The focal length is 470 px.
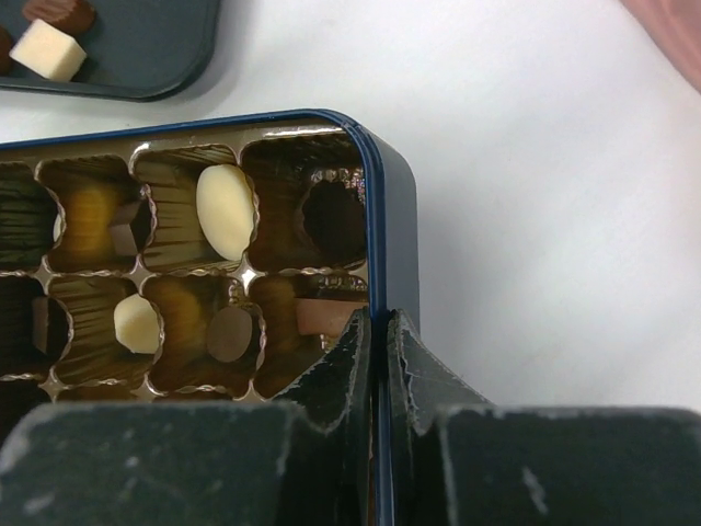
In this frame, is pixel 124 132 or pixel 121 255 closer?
pixel 124 132

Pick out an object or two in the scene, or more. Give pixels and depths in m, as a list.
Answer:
- brown insert (88, 284): 0.202 m
- dark blue box (392, 230): 0.147 m

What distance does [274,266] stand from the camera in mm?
179

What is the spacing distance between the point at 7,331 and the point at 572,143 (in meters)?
0.282

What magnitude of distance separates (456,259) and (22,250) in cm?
19.7

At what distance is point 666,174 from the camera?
0.810 ft

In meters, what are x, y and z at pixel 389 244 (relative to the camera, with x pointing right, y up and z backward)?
(0.012, 0.005, -0.142)

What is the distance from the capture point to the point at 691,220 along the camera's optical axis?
0.242 metres

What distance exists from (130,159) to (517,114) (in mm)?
198

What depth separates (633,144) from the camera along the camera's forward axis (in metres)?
0.251

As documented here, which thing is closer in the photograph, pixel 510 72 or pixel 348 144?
pixel 348 144

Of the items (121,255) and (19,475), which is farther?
(121,255)

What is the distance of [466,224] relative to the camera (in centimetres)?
25.5

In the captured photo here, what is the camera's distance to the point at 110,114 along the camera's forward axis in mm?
286

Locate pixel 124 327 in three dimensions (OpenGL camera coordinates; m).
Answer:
(-0.093, -0.026, -0.202)

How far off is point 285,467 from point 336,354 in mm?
71

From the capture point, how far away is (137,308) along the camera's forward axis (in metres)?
0.201

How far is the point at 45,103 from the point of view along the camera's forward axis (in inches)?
11.47
